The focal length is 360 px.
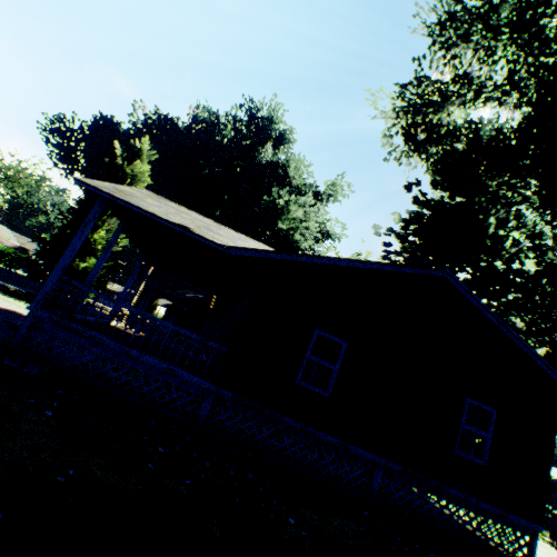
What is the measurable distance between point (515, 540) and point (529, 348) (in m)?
5.29

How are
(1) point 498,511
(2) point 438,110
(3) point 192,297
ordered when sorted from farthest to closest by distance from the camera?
(3) point 192,297 → (2) point 438,110 → (1) point 498,511

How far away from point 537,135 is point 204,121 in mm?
47418

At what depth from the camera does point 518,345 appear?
36.5ft

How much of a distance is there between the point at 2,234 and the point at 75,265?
58539mm

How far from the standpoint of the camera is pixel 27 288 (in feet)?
95.1

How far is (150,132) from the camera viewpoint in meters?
39.7

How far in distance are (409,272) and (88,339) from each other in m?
9.12

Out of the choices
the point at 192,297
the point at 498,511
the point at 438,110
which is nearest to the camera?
the point at 498,511

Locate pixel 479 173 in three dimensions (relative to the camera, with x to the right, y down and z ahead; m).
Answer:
(9.41, -4.99, 16.64)

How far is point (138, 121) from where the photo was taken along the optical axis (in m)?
55.8

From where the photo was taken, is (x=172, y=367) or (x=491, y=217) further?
(x=491, y=217)

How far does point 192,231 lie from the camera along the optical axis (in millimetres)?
9472

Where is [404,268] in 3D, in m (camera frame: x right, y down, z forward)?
(3.70, -0.35, 10.72)

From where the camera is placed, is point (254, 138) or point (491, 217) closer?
point (491, 217)

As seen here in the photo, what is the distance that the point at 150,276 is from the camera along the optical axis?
1256 inches

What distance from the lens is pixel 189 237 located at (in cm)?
1028

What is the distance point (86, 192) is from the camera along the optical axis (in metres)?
24.3

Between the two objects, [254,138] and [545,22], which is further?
[254,138]

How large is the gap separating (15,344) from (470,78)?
19712 millimetres

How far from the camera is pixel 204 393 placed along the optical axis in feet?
31.4

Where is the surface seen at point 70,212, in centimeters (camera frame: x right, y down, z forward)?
(-1440, -459, 2381)

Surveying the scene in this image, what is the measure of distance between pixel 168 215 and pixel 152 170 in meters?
39.2
